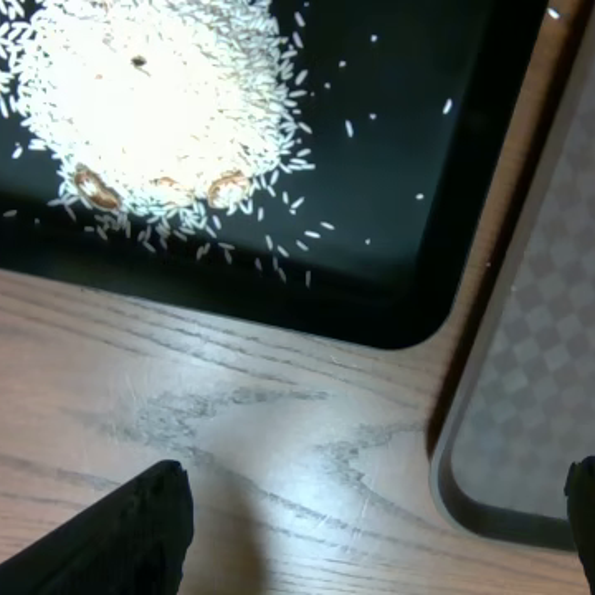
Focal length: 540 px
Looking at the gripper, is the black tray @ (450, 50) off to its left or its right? right
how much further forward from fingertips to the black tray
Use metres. about 0.184 m
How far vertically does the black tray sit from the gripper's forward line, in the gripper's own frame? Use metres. up 0.067 m
